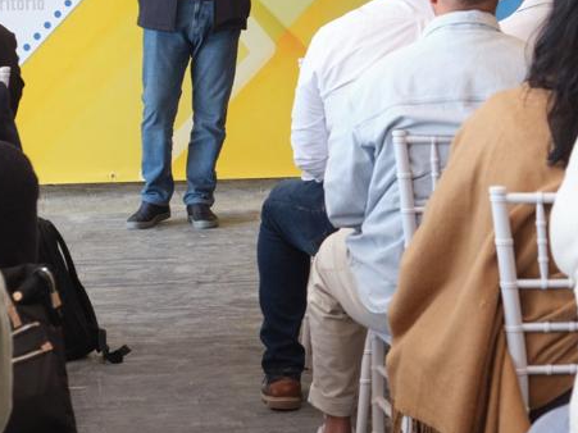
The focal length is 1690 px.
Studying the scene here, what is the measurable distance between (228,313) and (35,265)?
9.31 feet

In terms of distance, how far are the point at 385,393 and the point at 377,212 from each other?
0.56 metres

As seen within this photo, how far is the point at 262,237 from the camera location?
455cm

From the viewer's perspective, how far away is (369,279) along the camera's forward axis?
353 centimetres

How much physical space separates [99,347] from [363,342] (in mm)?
1134

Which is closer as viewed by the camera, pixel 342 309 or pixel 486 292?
pixel 486 292

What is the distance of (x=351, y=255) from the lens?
3.65m

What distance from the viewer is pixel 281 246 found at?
4.50 m

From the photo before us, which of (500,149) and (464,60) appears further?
(464,60)

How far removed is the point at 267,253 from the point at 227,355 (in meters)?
0.65

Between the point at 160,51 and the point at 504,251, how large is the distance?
15.5ft

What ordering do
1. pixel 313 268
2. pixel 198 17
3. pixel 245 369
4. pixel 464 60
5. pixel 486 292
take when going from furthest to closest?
1. pixel 198 17
2. pixel 245 369
3. pixel 313 268
4. pixel 464 60
5. pixel 486 292

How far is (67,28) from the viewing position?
760 centimetres

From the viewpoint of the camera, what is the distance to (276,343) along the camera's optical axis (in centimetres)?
457

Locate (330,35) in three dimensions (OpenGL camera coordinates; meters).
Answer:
(0.11, 0.48, -4.46)

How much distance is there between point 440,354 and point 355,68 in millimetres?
1714

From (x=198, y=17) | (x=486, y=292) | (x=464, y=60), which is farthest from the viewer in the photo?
(x=198, y=17)

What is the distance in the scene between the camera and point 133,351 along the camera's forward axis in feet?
16.9

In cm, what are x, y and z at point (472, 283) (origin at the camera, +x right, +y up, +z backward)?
(30, -11, -275)

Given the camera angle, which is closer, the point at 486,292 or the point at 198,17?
the point at 486,292

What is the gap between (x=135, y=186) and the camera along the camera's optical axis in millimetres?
7957

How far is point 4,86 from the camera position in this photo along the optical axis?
4.35 m

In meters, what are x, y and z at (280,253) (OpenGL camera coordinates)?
(-0.02, -0.10, -4.51)
